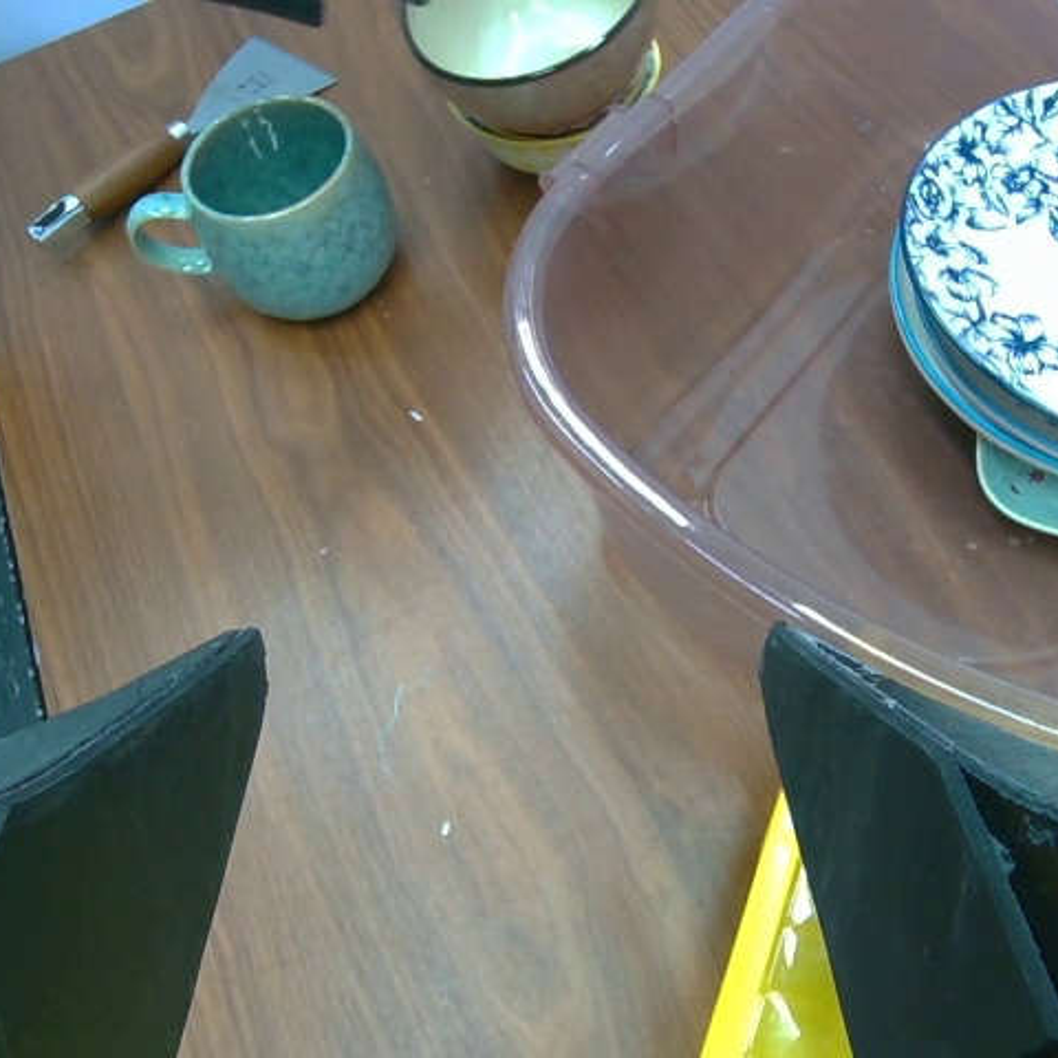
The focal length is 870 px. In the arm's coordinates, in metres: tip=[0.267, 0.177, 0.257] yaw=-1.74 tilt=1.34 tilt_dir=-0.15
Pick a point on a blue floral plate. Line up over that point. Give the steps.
Blue floral plate: at (1056, 208)
Spot straight below the gripper: (584, 839)
Error right in the picture ≈ 0.227 m
Error up in the picture ≈ 0.256 m
Picture right, in the arm's axes = (cos(yaw), sin(yaw)) = (cos(-1.74), sin(-1.74)) = (-0.168, -0.986)
Picture up, in the arm's axes = (-sin(yaw), cos(yaw)) = (0.986, -0.168)
Move = error right × picture right + error up × picture up = 0.227 × (-0.168, -0.986) + 0.256 × (0.986, -0.168) = (0.214, -0.267) m
Goal = tip + move = (0.267, 0.177) + (0.214, -0.267) = (0.481, -0.090) m
Length of the move = √(0.214² + (-0.267)²) = 0.342 m
Lined up before moving (within 0.02 m)? 0.342 ≥ 0.02, so no
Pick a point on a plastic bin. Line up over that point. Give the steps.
Plastic bin: at (713, 364)
Spot straight below the gripper: (584, 839)
Error right in the picture ≈ 0.077 m
Error up in the picture ≈ 0.237 m
Picture right, in the arm's axes = (cos(yaw), sin(yaw)) = (cos(-1.74), sin(-1.74)) = (-0.168, -0.986)
Picture up, in the arm's axes = (-sin(yaw), cos(yaw)) = (0.986, -0.168)
Move = error right × picture right + error up × picture up = 0.077 × (-0.168, -0.986) + 0.237 × (0.986, -0.168) = (0.221, -0.116) m
Goal = tip + move = (0.267, 0.177) + (0.221, -0.116) = (0.488, 0.061) m
Length of the move = √(0.221² + (-0.116)²) = 0.250 m
Lined up before moving (within 0.02 m)? 0.250 ≥ 0.02, so no
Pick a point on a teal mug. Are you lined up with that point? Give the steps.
Teal mug: at (267, 164)
Spot straight below the gripper: (584, 839)
Error right in the picture ≈ -0.161 m
Error up in the picture ≈ 0.356 m
Picture right, in the arm's axes = (cos(yaw), sin(yaw)) = (cos(-1.74), sin(-1.74)) = (-0.168, -0.986)
Picture up, in the arm's axes = (-sin(yaw), cos(yaw)) = (0.986, -0.168)
Move = error right × picture right + error up × picture up = -0.161 × (-0.168, -0.986) + 0.356 × (0.986, -0.168) = (0.378, 0.099) m
Goal = tip + move = (0.267, 0.177) + (0.378, 0.099) = (0.645, 0.276) m
Length of the move = √(0.378² + 0.099²) = 0.391 m
Lined up (within 0.02 m)? 0.391 ≥ 0.02, so no
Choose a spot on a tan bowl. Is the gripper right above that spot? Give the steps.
Tan bowl: at (503, 87)
Spot straight below the gripper: (584, 839)
Error right in the picture ≈ -0.020 m
Error up in the picture ≈ 0.317 m
Picture right, in the arm's axes = (cos(yaw), sin(yaw)) = (cos(-1.74), sin(-1.74)) = (-0.168, -0.986)
Picture up, in the arm's axes = (-sin(yaw), cos(yaw)) = (0.986, -0.168)
Move = error right × picture right + error up × picture up = -0.020 × (-0.168, -0.986) + 0.317 × (0.986, -0.168) = (0.316, -0.034) m
Goal = tip + move = (0.267, 0.177) + (0.316, -0.034) = (0.583, 0.143) m
Length of the move = √(0.316² + (-0.034)²) = 0.318 m
Lined up (within 0.02 m)? 0.318 ≥ 0.02, so no
